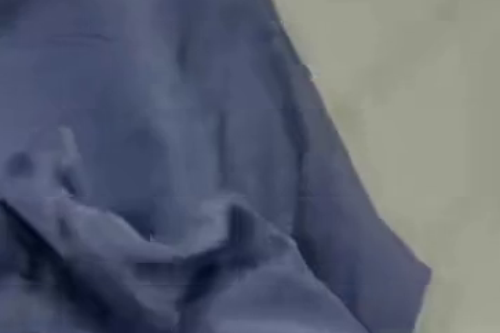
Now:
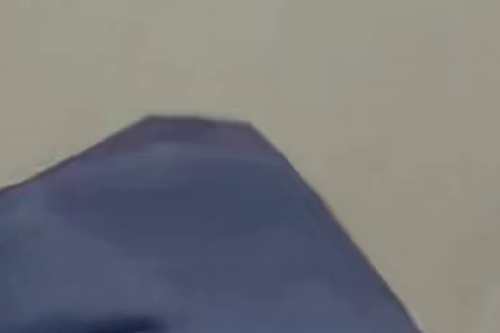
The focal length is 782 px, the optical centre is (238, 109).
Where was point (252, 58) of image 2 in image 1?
out of view
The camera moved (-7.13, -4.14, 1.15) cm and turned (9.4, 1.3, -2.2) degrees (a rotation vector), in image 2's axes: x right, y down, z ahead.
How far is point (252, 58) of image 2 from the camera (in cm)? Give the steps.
Same point in image 1: out of view, so can't triangulate
Estimated depth ~ 41.0 cm
